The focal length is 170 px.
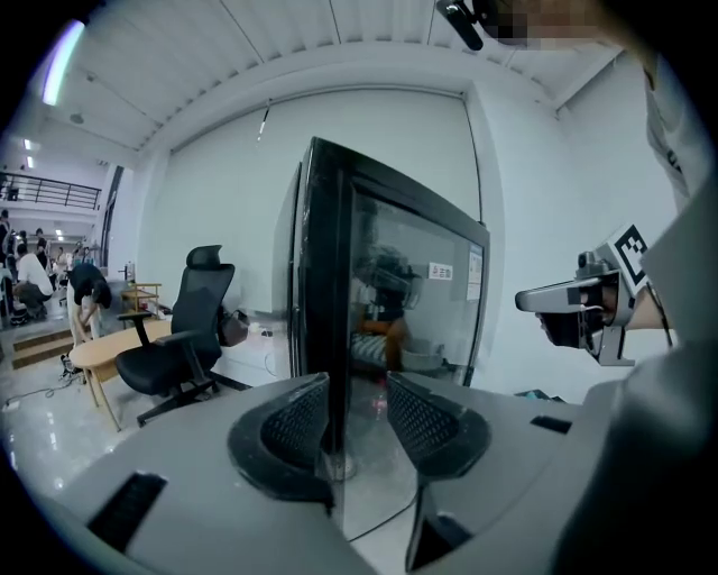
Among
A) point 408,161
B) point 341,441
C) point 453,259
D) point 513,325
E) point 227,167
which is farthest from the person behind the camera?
point 227,167

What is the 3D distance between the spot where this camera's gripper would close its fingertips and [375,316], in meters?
0.058

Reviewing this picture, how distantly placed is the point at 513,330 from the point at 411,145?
4.492 feet

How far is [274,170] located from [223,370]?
1.607 metres

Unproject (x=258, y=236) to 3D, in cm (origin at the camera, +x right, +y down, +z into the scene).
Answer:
(-74.1, -39.4, 112.8)

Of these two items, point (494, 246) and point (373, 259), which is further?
point (494, 246)

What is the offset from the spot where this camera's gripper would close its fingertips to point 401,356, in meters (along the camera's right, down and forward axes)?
(0.034, 0.013, 0.048)

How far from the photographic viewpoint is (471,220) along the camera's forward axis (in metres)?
0.253

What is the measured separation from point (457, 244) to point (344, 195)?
0.632 feet

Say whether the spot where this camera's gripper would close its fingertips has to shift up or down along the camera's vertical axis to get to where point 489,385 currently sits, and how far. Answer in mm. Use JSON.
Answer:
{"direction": "down", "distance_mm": 534}

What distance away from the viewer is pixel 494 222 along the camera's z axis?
0.846m

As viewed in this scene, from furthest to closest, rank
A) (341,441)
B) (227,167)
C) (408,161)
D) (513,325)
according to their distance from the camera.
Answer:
(227,167)
(408,161)
(513,325)
(341,441)

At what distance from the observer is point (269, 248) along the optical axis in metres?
1.126

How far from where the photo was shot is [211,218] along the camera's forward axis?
3.820 ft

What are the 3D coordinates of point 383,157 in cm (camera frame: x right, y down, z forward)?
(17.0, -89.9, 98.4)

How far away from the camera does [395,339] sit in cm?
15.7

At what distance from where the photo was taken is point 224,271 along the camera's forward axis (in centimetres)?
89.9

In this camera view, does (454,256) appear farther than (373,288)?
Yes

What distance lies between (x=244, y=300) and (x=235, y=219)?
2.168 ft

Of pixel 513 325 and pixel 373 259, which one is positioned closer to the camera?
pixel 373 259

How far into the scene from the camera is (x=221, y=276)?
0.891m

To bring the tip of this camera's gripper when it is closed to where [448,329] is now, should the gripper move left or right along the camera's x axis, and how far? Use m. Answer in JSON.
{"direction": "right", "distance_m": 0.109}

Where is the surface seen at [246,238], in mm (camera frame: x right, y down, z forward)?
(-861, -390, 1141)

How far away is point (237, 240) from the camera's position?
3.777 ft

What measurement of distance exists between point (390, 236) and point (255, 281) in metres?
1.281

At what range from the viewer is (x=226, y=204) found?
1.139 metres

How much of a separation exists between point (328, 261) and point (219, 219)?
5.434ft
